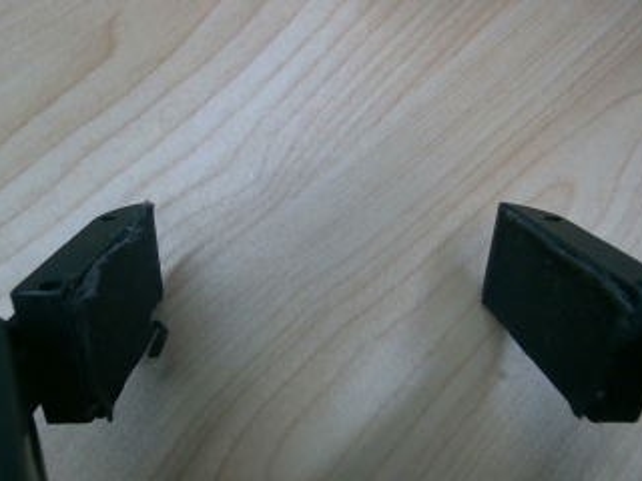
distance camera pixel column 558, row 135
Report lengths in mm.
124 mm
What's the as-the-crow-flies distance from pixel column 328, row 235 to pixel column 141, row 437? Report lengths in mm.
61 mm
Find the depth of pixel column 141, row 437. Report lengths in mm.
88 mm
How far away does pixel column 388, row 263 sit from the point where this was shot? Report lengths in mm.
106 mm
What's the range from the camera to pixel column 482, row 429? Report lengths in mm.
93 mm
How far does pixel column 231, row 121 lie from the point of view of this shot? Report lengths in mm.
119 mm
